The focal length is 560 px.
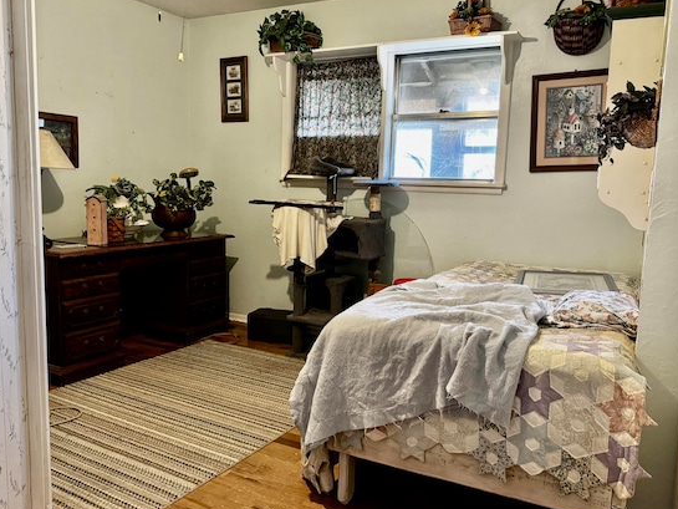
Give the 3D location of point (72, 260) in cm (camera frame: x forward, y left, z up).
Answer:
(314, 149, -3)

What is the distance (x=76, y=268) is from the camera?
125 inches

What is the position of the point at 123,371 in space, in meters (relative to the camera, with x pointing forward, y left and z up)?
(3.43, 1.31, -0.71)

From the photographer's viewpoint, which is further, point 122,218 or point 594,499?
point 122,218

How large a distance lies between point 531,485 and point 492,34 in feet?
8.39

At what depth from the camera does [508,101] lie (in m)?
3.41

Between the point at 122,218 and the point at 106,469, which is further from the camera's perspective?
the point at 122,218

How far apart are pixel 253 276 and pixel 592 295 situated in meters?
2.88

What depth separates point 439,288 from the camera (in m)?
2.46

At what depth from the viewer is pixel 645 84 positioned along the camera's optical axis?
6.82ft

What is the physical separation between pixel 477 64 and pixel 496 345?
7.93 feet

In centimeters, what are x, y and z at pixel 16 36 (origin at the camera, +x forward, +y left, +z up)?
(131, 76, 51)

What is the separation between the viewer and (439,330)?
1.83 m

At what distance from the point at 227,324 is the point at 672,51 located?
352cm

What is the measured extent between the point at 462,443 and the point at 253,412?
140cm

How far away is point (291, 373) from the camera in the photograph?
11.2 feet

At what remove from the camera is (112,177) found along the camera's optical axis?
3.89 metres

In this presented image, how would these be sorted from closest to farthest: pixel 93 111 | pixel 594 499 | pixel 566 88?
pixel 594 499, pixel 566 88, pixel 93 111

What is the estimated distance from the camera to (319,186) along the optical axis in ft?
13.6

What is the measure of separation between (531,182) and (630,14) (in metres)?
1.26

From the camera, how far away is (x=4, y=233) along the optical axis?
1.29m

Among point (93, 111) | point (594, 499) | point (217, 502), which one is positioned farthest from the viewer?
point (93, 111)

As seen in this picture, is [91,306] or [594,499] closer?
[594,499]
